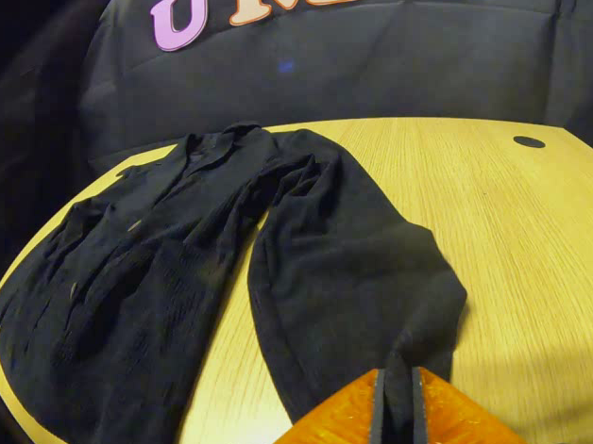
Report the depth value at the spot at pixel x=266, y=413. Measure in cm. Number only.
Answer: 12.8
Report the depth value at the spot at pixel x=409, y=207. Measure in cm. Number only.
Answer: 25.3
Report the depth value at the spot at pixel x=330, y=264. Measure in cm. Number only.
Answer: 20.1
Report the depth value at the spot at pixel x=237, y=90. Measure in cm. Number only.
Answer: 77.6
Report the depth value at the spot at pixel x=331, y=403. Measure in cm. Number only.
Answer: 9.6
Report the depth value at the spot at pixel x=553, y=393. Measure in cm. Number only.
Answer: 8.6
